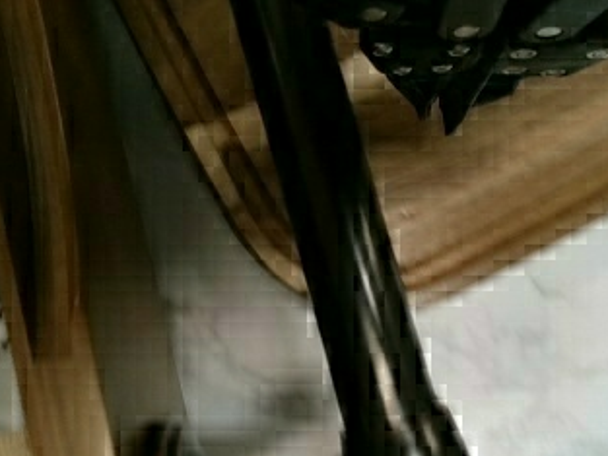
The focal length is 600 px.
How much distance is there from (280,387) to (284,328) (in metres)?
0.02

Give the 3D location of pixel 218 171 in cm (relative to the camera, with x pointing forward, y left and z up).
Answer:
(19.5, 2.8, 1.8)

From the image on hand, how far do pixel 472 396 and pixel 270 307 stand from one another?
0.253ft

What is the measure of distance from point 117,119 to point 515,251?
0.14 m

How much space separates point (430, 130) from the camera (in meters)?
0.21

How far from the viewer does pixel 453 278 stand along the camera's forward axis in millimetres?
203

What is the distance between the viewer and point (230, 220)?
196mm

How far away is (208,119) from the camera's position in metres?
0.20

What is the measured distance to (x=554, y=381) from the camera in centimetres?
21.2

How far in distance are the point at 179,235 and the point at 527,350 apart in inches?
5.08

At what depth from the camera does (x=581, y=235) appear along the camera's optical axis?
221 mm

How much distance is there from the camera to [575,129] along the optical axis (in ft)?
0.70

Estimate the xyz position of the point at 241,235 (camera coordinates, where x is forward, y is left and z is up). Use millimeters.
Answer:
(193, 20, -2)

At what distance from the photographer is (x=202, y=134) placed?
0.647 ft

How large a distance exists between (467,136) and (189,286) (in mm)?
110

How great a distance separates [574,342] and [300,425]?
10.3cm

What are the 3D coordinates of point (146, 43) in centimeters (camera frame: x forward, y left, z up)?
(20.0, 5.2, 6.1)

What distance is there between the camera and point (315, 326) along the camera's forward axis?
0.21 m
